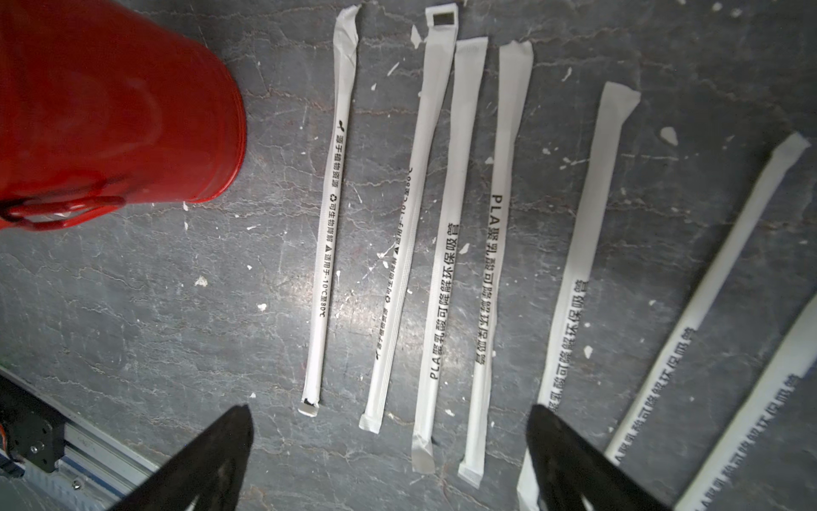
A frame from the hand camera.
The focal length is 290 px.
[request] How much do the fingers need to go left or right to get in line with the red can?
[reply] 111 mm left
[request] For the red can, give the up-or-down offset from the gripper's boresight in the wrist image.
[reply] 82 mm up
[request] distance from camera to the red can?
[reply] About 116 mm
